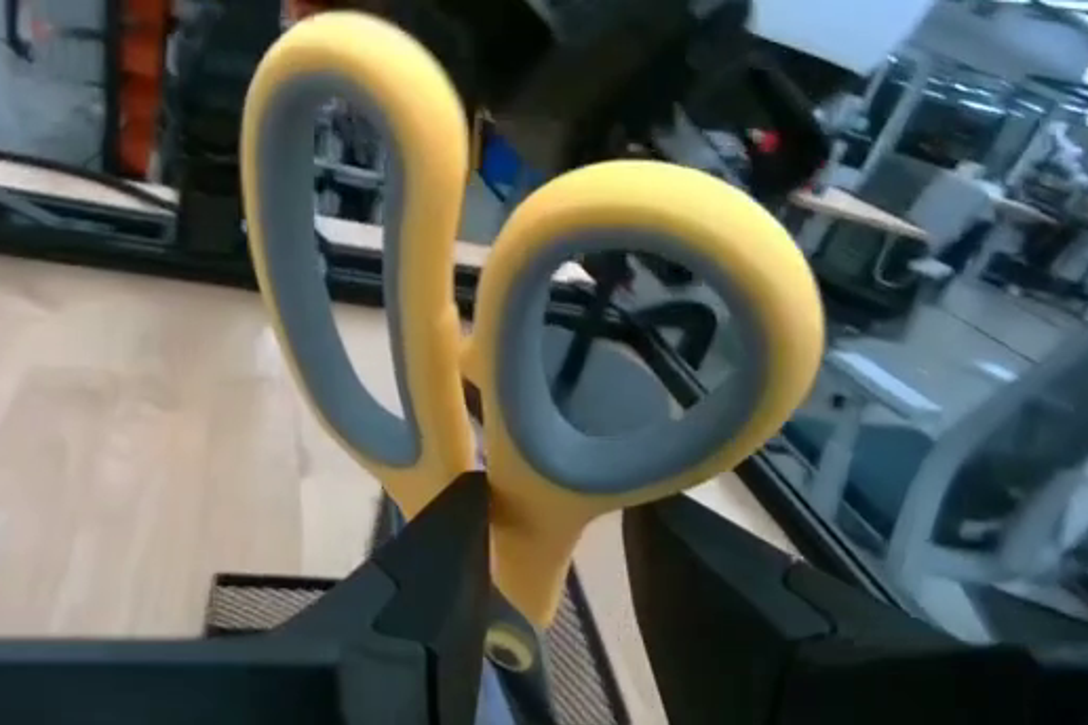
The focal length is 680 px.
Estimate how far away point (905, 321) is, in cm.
269.3
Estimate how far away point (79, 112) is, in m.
2.659
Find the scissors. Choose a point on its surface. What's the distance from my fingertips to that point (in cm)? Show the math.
Where the fingertips would meet: pixel (552, 497), depth ~ 10.9 cm
Scissors: pixel (654, 207), depth ~ 6.8 cm
Ahead = object depth - fingertip depth = 6.8 - 10.9 = -4.1 cm
Right of the fingertips ~ 0.6 cm
Down from the fingertips ~ -3.6 cm
Total distance = sqrt(ahead**2 + right**2 + down**2) = sqrt((-4.1)**2 + 0.6**2 + (-3.6)**2) = 5.5 cm
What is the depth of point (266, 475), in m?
0.344
